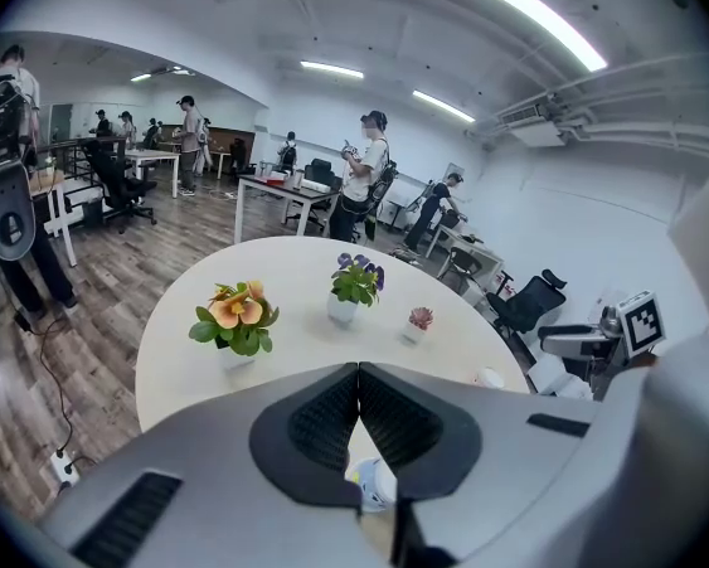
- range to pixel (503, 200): 299 centimeters
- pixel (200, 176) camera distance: 367 centimeters
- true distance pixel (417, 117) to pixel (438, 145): 84 centimeters
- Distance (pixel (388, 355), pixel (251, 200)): 401 centimeters
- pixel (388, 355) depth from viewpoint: 39 centimeters
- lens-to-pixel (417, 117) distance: 338 centimeters
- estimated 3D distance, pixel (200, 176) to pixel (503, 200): 707 centimeters
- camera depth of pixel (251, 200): 328 centimeters
